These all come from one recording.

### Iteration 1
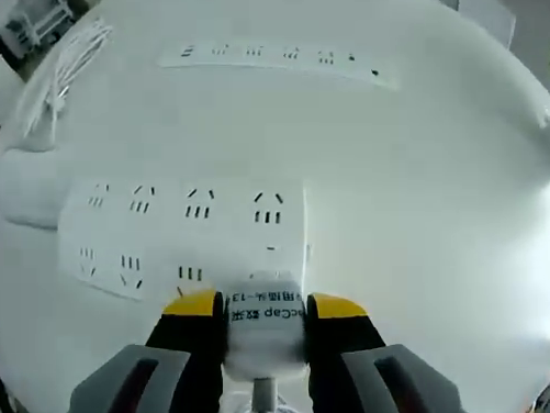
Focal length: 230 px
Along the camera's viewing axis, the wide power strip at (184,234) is 13 cm out.
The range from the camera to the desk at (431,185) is 19 cm.

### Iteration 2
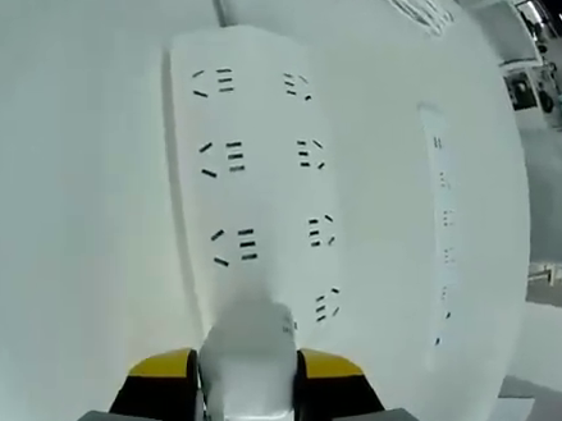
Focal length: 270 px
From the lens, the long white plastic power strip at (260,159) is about 14 cm away.
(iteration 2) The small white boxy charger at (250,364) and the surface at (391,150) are 21 cm apart.

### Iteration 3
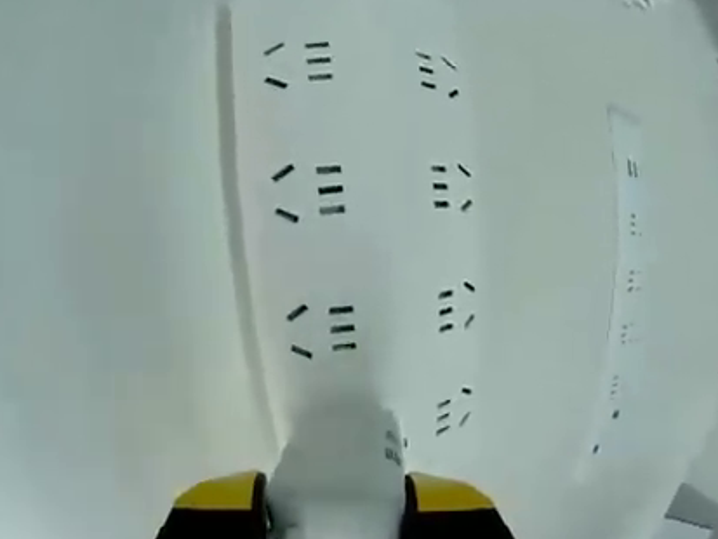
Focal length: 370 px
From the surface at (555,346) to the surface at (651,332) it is 16 cm.
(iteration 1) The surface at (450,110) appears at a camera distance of 22 cm.

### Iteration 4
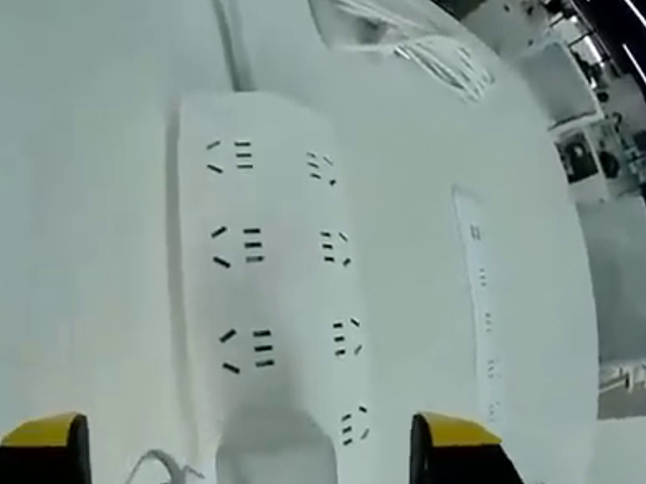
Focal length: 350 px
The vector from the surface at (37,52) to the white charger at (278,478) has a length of 26 cm.
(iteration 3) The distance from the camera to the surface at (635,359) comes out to 25 cm.
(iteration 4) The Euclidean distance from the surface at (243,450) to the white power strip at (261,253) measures 9 cm.
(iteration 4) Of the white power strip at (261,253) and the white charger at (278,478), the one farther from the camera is the white power strip.
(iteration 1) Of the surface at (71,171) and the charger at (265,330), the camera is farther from the surface at (71,171).
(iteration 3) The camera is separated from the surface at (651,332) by 25 cm.
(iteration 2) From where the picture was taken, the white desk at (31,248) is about 11 cm away.
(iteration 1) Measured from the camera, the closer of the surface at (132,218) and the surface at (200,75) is the surface at (132,218).
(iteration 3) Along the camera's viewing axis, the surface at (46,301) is 11 cm out.
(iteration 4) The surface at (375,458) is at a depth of 19 cm.
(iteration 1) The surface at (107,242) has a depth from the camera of 13 cm.
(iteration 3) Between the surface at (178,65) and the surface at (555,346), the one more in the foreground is the surface at (178,65).
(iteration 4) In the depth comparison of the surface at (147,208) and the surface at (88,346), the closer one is the surface at (88,346).
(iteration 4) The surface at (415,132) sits 31 cm from the camera.
